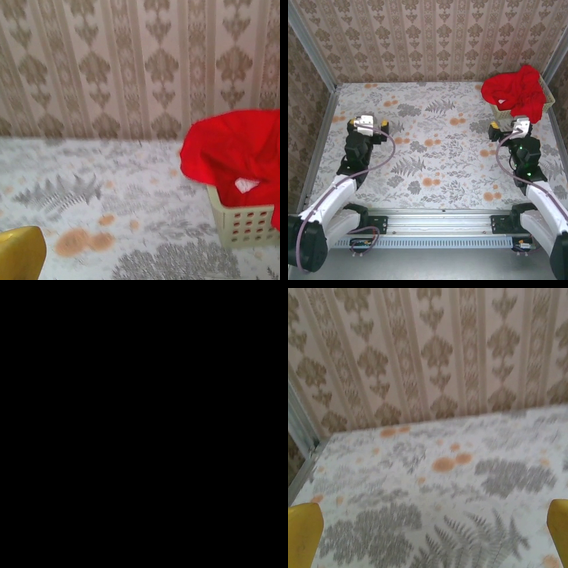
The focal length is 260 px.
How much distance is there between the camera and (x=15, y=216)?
440mm

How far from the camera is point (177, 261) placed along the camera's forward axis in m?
0.328

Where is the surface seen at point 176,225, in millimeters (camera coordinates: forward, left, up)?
(376, -53, -124)

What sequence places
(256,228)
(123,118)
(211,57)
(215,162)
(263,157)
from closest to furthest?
(256,228) → (215,162) → (263,157) → (211,57) → (123,118)

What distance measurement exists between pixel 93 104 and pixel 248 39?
349 mm

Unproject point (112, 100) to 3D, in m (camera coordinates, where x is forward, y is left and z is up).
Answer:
(0.582, 0.059, 0.087)

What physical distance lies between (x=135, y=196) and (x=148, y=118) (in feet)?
0.667

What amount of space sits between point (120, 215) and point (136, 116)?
0.817 feet

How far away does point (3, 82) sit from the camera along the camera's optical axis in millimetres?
623

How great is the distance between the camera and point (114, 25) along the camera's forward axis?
0.498 metres

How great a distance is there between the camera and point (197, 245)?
34.2 cm

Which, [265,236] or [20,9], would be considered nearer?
[265,236]

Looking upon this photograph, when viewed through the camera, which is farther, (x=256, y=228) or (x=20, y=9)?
(x=20, y=9)

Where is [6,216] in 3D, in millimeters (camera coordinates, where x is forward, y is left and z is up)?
(444, 212, -122)

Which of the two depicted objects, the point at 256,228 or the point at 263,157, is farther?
the point at 263,157

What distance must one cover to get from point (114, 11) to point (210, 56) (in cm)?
19.5

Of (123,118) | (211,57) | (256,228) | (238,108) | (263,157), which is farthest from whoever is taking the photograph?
(123,118)

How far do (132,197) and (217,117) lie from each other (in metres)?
0.200

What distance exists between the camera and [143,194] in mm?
443

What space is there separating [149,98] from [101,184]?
206mm

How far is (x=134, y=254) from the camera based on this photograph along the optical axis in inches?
13.64

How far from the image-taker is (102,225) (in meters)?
0.398

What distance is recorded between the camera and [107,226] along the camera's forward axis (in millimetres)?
395
